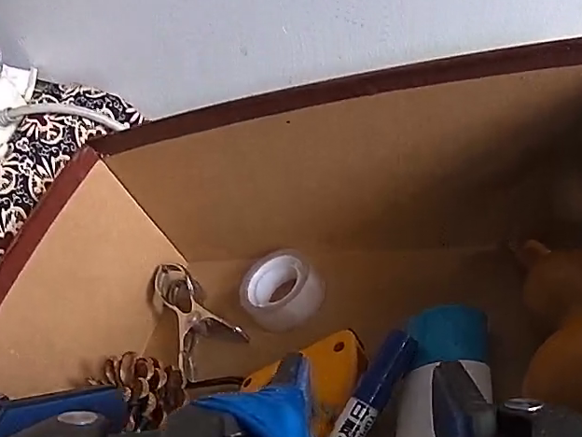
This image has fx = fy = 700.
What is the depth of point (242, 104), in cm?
32.5
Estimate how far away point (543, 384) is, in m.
0.232
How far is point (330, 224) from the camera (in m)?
0.374
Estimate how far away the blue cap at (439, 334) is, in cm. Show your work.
True span ≈ 3.3 cm
Edges: (411, 337), (486, 331)
Span in the image = √((486 - 411)² + (337 - 331)²) = 75 px
Distance = focal length × true span / span in the image = 700 × 3.3 / 75 = 30.8 cm
